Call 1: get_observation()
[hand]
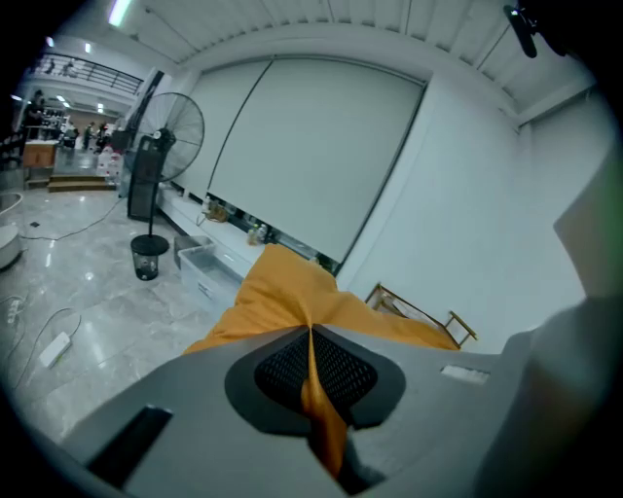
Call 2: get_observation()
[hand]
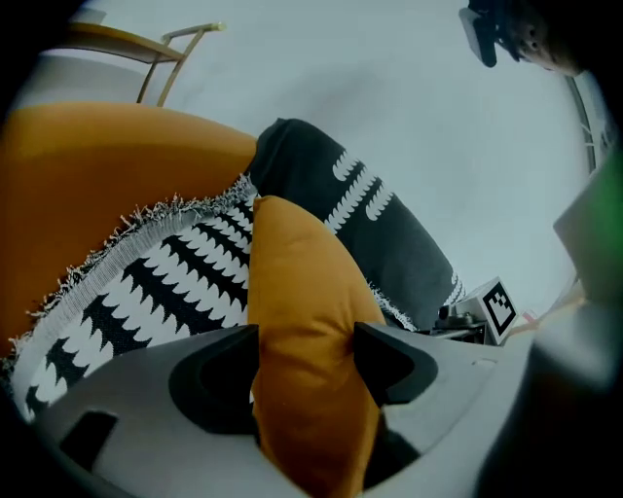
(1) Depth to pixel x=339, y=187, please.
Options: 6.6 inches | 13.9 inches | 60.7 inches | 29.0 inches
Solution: 13.9 inches
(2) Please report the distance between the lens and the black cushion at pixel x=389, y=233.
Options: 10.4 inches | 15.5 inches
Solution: 15.5 inches
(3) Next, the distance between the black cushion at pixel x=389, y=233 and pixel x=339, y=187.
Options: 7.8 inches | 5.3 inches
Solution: 7.8 inches
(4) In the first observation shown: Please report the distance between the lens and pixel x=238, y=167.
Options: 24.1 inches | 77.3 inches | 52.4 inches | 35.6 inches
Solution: 52.4 inches
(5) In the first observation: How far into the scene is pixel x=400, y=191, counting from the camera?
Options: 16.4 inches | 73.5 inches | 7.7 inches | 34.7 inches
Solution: 34.7 inches
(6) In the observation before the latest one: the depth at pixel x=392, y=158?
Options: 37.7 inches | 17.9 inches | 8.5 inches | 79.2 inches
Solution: 37.7 inches
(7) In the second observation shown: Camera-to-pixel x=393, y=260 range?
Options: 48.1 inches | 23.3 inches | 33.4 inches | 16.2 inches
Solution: 16.2 inches
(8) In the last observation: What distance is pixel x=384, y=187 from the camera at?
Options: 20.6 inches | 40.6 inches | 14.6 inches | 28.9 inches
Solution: 14.6 inches
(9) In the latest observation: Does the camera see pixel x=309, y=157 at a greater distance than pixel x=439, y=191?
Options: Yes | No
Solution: No
